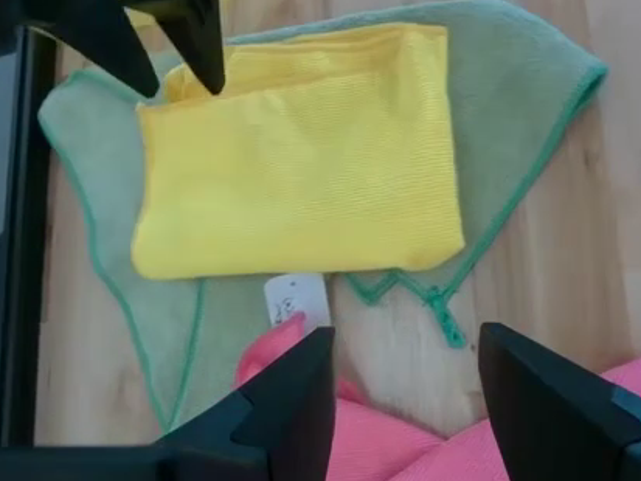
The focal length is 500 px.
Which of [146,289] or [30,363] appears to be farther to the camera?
[30,363]

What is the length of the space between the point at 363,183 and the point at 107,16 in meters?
0.150

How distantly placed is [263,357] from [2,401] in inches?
8.54

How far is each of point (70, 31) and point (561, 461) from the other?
0.257 metres

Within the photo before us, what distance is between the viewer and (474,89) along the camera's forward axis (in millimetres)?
286

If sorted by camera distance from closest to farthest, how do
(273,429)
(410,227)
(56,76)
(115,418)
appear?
(273,429) < (410,227) < (115,418) < (56,76)

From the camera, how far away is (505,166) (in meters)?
0.275

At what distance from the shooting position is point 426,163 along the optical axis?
0.261 metres

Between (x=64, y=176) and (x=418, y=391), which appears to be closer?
(x=418, y=391)

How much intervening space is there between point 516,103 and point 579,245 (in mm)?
86

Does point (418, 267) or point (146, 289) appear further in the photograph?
point (146, 289)

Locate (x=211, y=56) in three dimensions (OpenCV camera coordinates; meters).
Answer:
(-0.051, -0.087, 0.244)

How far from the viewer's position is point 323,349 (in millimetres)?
92

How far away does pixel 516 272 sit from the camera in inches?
10.53

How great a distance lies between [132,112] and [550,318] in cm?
32.4

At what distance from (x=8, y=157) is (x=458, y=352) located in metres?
0.372

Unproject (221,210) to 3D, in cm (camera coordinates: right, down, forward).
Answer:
(-5.8, -1.8, 30.2)

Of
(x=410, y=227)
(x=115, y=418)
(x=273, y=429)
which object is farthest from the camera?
(x=115, y=418)

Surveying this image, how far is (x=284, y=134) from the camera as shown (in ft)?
0.985

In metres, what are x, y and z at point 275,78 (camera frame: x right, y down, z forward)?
(-0.027, -0.100, 0.316)

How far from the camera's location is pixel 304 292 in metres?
0.302

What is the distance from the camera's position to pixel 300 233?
10.96 inches

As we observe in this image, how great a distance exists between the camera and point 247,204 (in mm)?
296
